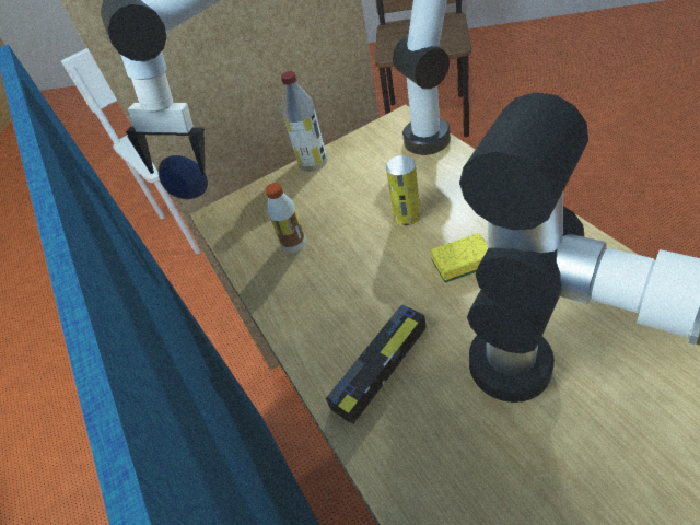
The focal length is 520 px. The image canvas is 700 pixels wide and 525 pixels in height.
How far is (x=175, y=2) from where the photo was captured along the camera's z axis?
0.751m

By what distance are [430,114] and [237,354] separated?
126.6 cm

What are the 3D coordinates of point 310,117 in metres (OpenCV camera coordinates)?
(-0.084, -0.303, 1.078)

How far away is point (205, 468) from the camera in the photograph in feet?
1.534

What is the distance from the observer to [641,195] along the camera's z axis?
215.4cm

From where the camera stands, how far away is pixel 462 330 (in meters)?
0.820

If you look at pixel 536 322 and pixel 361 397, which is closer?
pixel 536 322

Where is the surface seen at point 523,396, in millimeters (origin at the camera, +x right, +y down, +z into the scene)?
(239, 185, 710)

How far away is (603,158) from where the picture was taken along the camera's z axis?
2.345 meters

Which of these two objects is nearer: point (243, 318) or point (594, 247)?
point (594, 247)

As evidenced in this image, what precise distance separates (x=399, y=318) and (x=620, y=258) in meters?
0.366

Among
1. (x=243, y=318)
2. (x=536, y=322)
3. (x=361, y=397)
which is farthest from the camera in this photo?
(x=243, y=318)

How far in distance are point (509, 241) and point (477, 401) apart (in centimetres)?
30.6

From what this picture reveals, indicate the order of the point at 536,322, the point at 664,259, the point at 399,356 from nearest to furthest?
the point at 664,259 < the point at 536,322 < the point at 399,356

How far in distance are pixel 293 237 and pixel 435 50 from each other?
44.4cm

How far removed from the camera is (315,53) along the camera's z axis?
125.6 centimetres

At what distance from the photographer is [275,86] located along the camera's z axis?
49.28 inches

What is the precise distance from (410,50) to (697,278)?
70.3 cm

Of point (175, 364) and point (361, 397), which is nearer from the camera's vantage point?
point (175, 364)

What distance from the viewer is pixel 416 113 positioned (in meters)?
1.084

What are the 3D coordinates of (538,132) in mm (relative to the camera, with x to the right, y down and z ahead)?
(164, -113, 449)

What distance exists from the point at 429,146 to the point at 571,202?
1331 mm

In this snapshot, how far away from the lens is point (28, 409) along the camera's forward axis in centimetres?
197.9
